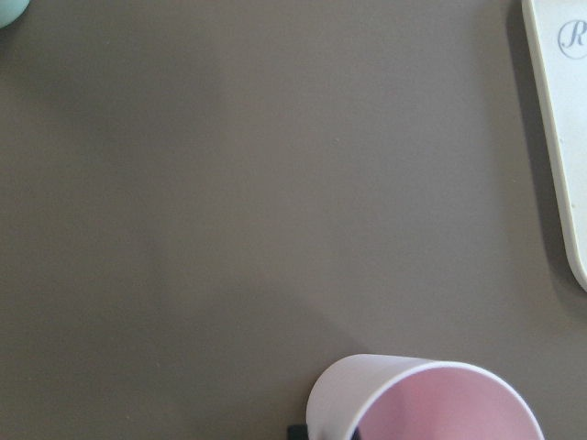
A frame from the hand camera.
### Work out whether the spot at 537,195 or the spot at 73,274 is the more distant one.
The spot at 537,195.

### How far back from the lens is the spot at 5,31?
About 202 mm.

### From the camera, how far is the spot at 134,417?
About 192 mm.

